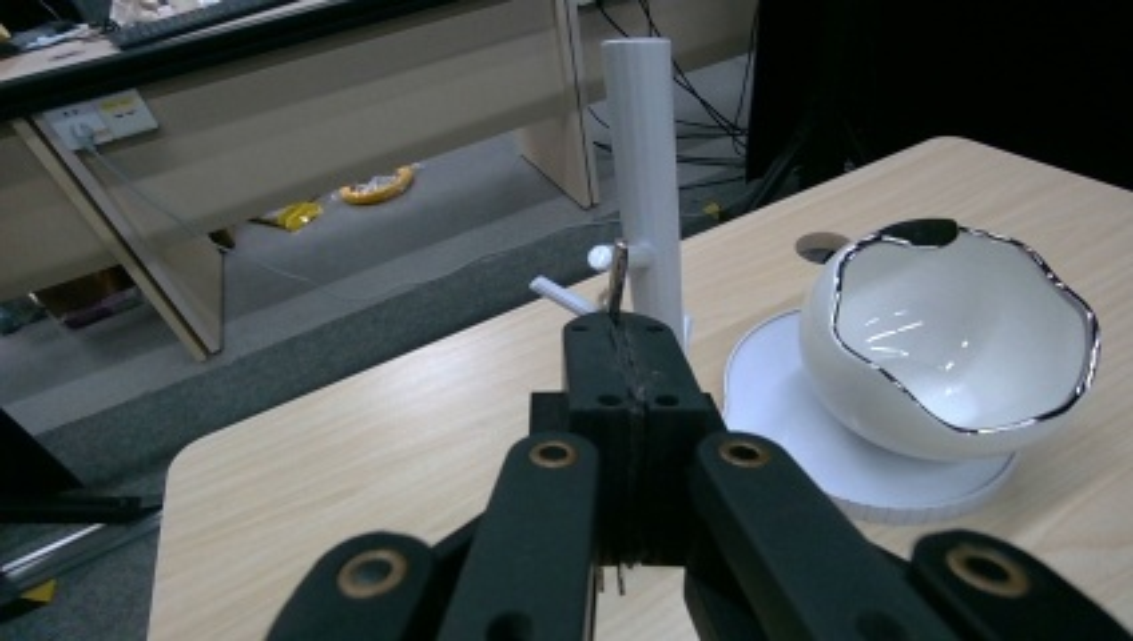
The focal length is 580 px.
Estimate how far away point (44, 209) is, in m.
1.188
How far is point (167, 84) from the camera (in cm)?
115.7
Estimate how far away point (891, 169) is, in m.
0.598
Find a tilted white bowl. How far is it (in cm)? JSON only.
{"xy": [949, 332], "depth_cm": 35.0}
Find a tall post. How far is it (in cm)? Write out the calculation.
Location: (642, 174)
Opposite edges: (615, 197), (676, 191)
Span in the image = sqrt((676 - 615)**2 + (197 - 191)**2) = 61 px
Actual span ~ 2.0 cm
Distance from the camera = focal length * actual span / span in the image = 580 * 2.0 / 61 = 19.0 cm
